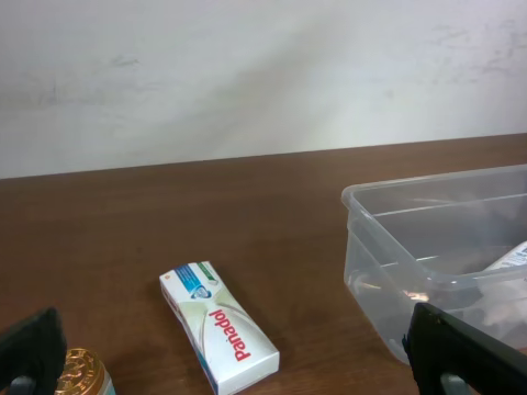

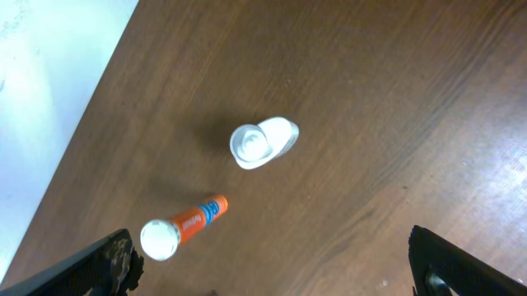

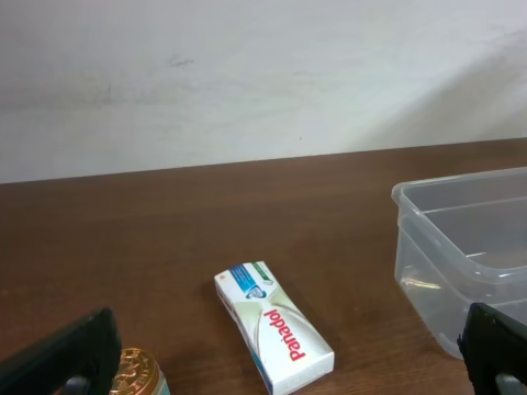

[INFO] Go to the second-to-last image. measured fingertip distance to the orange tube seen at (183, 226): 17 cm.
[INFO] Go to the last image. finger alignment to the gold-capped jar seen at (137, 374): 9 cm left / 12 cm down.
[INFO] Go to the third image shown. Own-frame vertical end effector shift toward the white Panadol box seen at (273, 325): Down.
